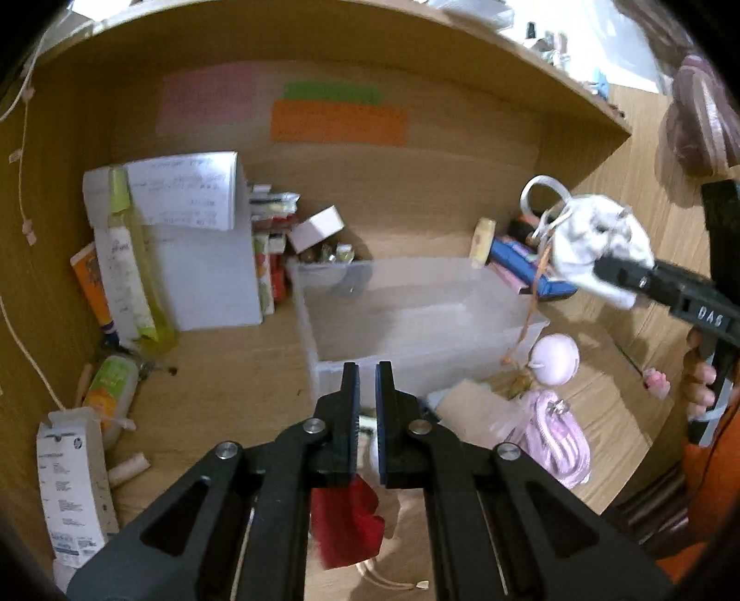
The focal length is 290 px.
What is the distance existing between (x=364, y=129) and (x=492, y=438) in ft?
1.371

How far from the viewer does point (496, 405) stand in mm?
199

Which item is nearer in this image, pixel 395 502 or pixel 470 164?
pixel 395 502

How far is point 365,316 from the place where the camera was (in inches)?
14.71

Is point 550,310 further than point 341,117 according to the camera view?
Yes

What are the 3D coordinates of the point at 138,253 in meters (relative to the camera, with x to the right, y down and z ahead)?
(-0.236, -0.047, 0.216)

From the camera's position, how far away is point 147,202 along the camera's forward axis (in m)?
0.203

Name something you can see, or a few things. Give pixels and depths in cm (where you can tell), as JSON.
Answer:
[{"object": "red pouch", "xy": [345, 523], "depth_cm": 11.9}, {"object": "clear plastic bin", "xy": [416, 296]}]

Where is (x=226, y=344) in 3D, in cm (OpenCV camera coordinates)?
(-17.0, 5.3, 30.4)

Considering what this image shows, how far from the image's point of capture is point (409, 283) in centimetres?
37.9

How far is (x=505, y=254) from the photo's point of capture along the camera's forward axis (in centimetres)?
48.2

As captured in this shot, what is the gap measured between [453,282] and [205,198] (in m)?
0.337

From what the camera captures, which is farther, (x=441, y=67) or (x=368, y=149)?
(x=368, y=149)

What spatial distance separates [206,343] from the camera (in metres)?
0.300

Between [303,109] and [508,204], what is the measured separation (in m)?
0.440

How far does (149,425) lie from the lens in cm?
19.2

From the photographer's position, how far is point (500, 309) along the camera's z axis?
0.347m

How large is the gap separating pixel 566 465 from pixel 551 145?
22.38 inches
